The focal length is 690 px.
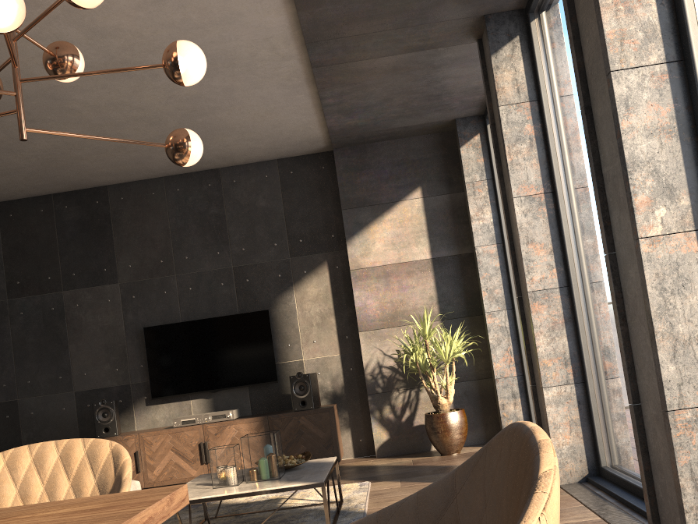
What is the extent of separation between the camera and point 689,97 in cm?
246

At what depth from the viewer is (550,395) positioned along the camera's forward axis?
13.8 ft

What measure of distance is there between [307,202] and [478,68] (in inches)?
90.0

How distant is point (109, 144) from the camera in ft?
19.7

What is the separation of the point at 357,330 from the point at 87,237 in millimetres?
2903

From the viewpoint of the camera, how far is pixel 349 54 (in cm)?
484

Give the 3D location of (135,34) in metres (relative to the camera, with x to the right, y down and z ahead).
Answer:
(-1.29, -1.37, 4.29)

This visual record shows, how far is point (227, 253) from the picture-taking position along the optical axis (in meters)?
6.94

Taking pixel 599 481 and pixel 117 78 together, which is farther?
pixel 117 78

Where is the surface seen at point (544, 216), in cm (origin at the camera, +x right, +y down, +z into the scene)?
(123, -28, 435)

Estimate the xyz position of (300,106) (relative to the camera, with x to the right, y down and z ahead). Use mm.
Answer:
(-400, -1268, 5771)

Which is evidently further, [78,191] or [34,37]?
[78,191]

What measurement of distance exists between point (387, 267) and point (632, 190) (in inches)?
167

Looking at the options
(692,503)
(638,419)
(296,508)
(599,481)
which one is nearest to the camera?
(692,503)

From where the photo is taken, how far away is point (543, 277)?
4300mm

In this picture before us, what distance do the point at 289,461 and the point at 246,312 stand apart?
2.85 m

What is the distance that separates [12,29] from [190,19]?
1.72 metres

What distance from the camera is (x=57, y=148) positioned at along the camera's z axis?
593 centimetres

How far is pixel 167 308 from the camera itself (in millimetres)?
6894

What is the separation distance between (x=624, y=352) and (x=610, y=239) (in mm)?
446

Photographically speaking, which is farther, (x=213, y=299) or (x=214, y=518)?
(x=213, y=299)

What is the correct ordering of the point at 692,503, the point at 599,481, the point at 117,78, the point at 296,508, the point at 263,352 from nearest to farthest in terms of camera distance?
1. the point at 692,503
2. the point at 599,481
3. the point at 296,508
4. the point at 117,78
5. the point at 263,352

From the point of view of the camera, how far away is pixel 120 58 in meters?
4.56
